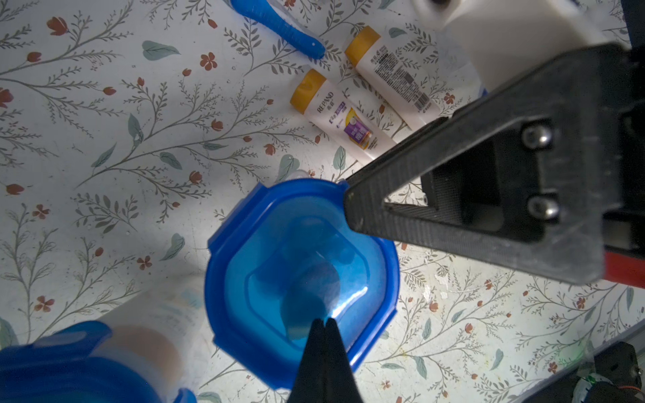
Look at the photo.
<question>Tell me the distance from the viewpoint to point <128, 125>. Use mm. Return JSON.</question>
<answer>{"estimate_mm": 211}</answer>
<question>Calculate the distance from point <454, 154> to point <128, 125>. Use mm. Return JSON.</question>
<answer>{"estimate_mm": 269}</answer>
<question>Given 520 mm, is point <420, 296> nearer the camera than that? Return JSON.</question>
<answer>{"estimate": true}</answer>
